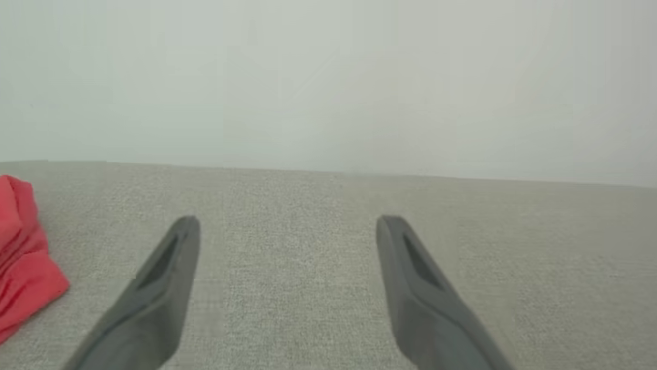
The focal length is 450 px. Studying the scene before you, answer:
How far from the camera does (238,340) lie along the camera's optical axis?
0.726 ft

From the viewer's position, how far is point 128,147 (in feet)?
1.793

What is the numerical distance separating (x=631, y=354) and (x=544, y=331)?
45 mm

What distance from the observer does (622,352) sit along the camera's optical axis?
25.2cm

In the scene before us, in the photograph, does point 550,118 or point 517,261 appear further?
point 550,118

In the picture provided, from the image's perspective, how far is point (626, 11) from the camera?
57.2 centimetres

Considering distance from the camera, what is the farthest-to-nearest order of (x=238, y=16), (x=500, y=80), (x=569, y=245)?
(x=500, y=80)
(x=238, y=16)
(x=569, y=245)

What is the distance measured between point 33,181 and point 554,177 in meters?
0.652

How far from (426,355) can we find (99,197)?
32.0cm

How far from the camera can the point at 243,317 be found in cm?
23.5

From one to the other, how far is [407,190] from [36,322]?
303 millimetres

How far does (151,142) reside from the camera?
0.549 metres

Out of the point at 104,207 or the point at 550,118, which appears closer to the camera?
the point at 104,207

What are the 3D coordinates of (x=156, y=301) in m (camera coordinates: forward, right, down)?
(0.077, -0.031, 0.021)

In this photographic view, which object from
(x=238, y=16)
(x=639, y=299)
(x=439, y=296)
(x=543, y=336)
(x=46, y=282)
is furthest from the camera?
(x=238, y=16)

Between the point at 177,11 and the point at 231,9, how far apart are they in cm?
6.3

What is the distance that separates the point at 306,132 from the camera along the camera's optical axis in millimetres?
577

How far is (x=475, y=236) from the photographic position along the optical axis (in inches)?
13.34

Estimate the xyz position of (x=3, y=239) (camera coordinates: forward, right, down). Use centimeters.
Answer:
(20.9, -16.8, 2.8)

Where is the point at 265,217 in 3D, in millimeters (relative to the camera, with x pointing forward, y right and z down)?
(328, -48, 25)

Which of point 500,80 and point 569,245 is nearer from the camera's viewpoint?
point 569,245

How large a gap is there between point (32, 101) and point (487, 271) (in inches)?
20.97

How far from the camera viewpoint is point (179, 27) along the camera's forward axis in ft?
1.631
